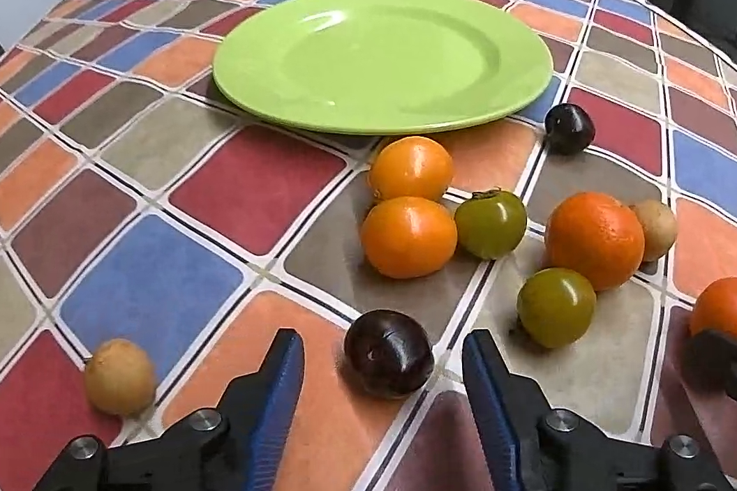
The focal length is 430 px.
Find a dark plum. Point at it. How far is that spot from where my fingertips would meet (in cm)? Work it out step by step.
Where the fingertips would meet: pixel (382, 342), depth ≈ 13.1 cm
Dark plum: pixel (389, 362), depth ≈ 12.2 cm
Ahead = object depth - fingertip depth = 12.2 - 13.1 = -0.9 cm
Right of the fingertips ≈ 0.2 cm
Down from the fingertips ≈ 0.4 cm
Distance = √(ahead² + right² + down²) = √((-0.9)² + 0.2² + 0.4²) = 1.0 cm
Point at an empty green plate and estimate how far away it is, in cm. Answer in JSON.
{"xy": [381, 57], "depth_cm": 27.0}
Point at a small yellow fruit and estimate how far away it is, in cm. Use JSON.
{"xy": [121, 376], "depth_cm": 11.3}
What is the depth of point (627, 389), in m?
0.129
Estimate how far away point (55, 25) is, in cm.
43.1
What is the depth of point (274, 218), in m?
0.182
